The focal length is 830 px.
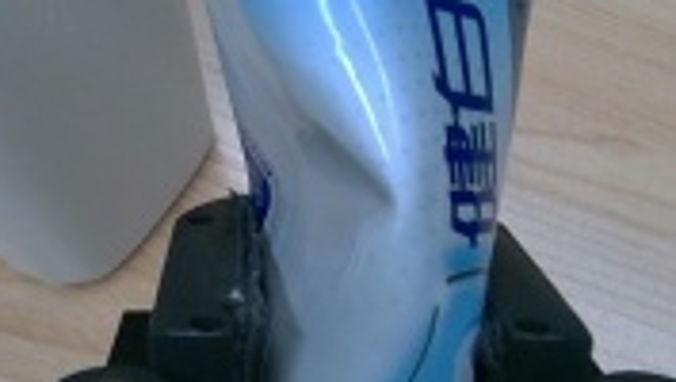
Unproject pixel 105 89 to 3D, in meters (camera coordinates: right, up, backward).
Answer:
(-0.047, 0.020, -0.166)

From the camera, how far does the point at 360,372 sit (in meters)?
0.076

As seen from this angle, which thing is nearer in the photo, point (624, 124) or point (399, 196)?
point (399, 196)

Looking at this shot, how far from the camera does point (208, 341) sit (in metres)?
0.076

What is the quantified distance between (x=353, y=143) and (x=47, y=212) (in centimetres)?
12.4

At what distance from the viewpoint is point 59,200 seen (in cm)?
17.5

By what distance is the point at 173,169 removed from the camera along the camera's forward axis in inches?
8.37

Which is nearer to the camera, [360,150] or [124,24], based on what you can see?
[360,150]

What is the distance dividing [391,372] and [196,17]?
200 millimetres

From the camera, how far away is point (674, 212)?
22.4 cm

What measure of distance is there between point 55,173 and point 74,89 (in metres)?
0.021

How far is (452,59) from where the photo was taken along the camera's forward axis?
0.239 ft

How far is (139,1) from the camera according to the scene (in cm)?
16.1

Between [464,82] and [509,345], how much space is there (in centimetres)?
2.4

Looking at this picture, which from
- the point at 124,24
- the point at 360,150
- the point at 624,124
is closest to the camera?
the point at 360,150

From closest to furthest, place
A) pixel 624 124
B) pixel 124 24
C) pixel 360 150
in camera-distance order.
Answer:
pixel 360 150, pixel 124 24, pixel 624 124

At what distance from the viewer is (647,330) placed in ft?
0.688

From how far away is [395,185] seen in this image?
0.234 feet

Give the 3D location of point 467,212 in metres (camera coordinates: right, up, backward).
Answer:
(0.011, -0.002, -0.075)

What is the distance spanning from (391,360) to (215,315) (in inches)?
0.68

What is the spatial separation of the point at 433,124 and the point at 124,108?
0.118m

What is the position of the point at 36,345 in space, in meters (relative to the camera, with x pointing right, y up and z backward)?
(-0.079, -0.040, -0.207)
